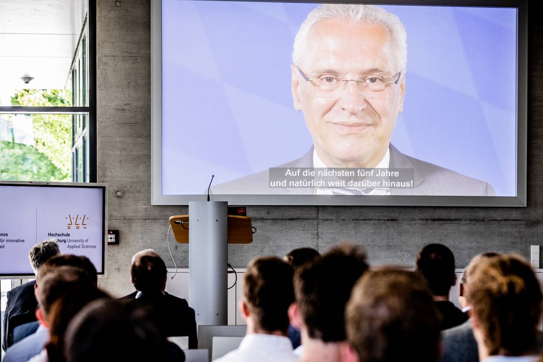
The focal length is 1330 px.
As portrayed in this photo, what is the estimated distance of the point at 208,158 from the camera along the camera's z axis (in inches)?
538

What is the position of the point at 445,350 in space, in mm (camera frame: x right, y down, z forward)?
(725, 704, 5535)

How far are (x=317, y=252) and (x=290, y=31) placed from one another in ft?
22.6

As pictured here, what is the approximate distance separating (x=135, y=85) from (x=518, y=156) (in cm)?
418

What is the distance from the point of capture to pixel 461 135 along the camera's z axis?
14288 mm

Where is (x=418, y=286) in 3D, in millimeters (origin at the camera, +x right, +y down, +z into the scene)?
(306, 218, 2763)

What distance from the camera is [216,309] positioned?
32.2 feet

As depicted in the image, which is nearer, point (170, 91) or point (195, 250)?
point (195, 250)

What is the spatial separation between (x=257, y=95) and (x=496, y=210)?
2947 millimetres

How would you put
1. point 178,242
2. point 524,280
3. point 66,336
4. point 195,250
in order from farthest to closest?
1. point 178,242
2. point 195,250
3. point 524,280
4. point 66,336

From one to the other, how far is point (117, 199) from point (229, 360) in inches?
378

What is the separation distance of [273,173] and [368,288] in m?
11.1

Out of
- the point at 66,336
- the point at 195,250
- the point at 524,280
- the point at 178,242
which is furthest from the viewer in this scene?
the point at 178,242

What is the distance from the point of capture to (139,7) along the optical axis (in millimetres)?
13874

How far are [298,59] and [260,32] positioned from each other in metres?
0.49

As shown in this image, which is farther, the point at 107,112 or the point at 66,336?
the point at 107,112

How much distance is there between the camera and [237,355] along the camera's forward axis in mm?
4259

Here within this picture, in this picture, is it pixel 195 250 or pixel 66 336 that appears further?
pixel 195 250

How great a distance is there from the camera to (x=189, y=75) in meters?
13.7

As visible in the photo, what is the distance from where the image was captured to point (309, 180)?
45.6 ft

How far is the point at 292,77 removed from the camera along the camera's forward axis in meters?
14.0

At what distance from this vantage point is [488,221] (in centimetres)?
1450

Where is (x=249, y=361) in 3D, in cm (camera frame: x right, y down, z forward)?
(-7, 57, 420)
